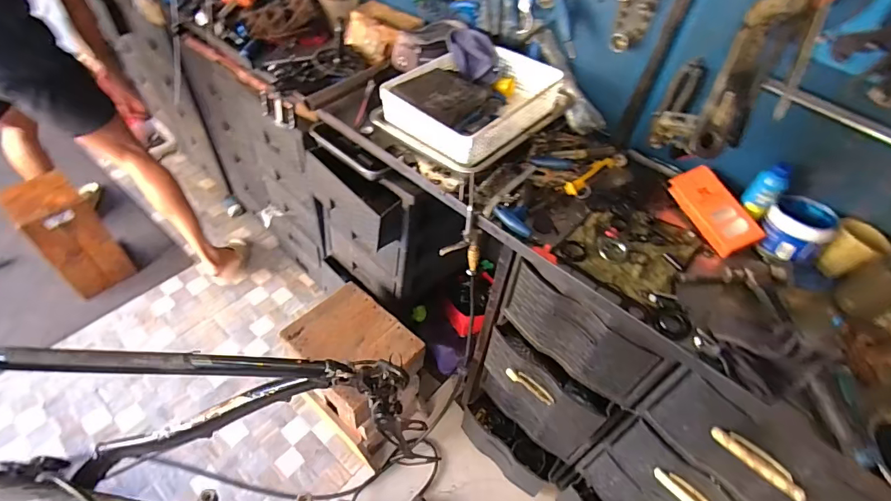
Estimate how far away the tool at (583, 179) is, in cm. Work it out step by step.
Opposite edges: (565, 193), (614, 158)
Actual size across the view ~ 12.1 cm
Size in pixels = sqrt((614 - 565)**2 + (193 - 158)**2) = 60 px
Focal length ~ 440 px
Depth = focal length * actual size / size in pixels = 440 * 12.1 / 60 = 88.7 cm
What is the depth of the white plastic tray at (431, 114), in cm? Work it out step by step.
Opposite edges: (398, 138), (553, 67)
Actual size across the view ~ 36.4 cm
Size in pixels = sqrt((553 - 398)**2 + (138 - 67)**2) = 170 px
Depth = focal length * actual size / size in pixels = 440 * 36.4 / 170 = 94.2 cm
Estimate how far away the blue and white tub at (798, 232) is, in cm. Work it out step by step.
Opposite edges: (761, 222), (839, 222)
Actual size across the view ~ 14.6 cm
Size in pixels = 839 - 761 = 78 px
Depth = focal length * actual size / size in pixels = 440 * 14.6 / 78 = 82.4 cm
